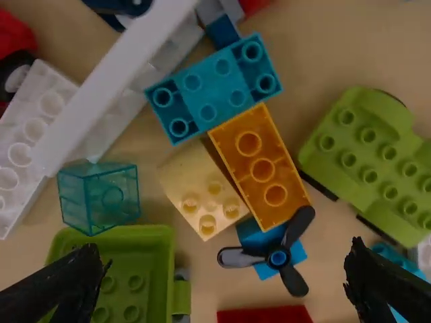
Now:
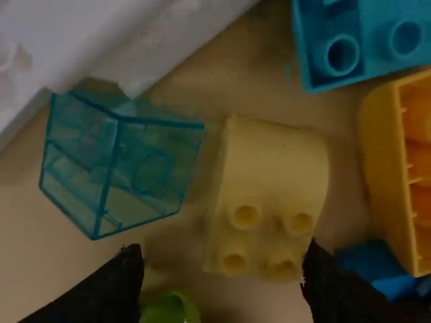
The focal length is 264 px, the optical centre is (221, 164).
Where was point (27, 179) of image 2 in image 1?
[50, 217]
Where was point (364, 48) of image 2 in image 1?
[192, 120]
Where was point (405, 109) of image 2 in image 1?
[219, 142]
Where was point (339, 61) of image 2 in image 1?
[183, 128]
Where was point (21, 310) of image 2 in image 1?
hidden
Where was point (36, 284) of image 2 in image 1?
hidden
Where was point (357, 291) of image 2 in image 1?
on the gripper
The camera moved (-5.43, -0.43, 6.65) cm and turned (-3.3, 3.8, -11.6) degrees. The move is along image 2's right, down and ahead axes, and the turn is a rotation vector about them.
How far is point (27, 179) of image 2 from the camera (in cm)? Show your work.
Match in image 1: (50, 217)
Lens distortion: small
With the camera's turn undone = (50, 217) rotated by (3.3, -3.8, 11.6) degrees = (19, 165)
Disparity in y = 165 - 179 = -14 px
Pixels from centre = 165 - 164 = 1 px
Depth = (focal length × move down - pixels from centre × move ahead) / disparity = (264 × (-0.43) - 1 × 6.65) / (-14) = (-113.52 - 6.65) / (-14) = -120.17 / (-14) = 8.6 cm
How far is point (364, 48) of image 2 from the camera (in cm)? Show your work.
Match in image 1: (192, 120)
Lens distortion: small
With the camera's turn undone = (192, 120) rotated by (3.3, -3.8, 11.6) degrees = (185, 97)
Disparity in x = 185 - 364 = -179 px
Pixels from centre = 185 - 221 = -36 px
Depth = (focal length × move right - pixels from centre × move ahead) / disparity = (264 × (-5.43) - (-36) × 6.65) / (-179) = (-1433.52 - (-239.4)) / (-179) = -1194.12 / (-179) = 6.7 cm
